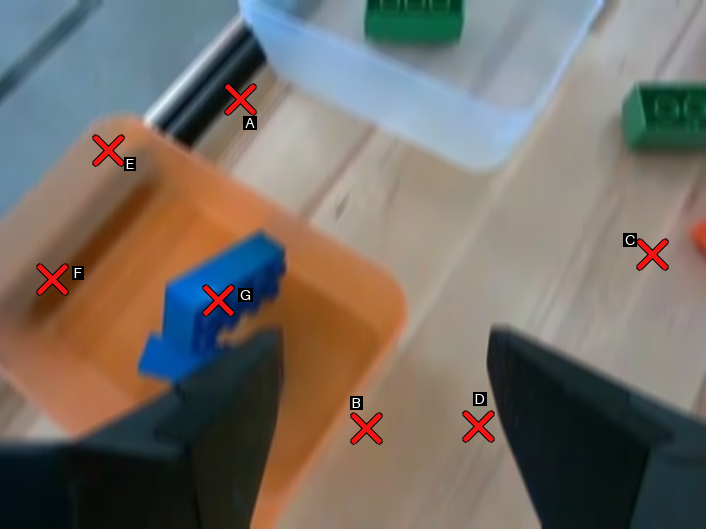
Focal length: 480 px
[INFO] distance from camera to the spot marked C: 26 centimeters
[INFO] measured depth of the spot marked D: 24 centimeters
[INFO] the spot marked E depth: 25 centimeters
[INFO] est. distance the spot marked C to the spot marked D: 14 centimeters
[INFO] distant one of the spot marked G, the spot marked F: the spot marked F
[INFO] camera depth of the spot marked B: 24 centimeters
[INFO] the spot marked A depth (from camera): 32 centimeters
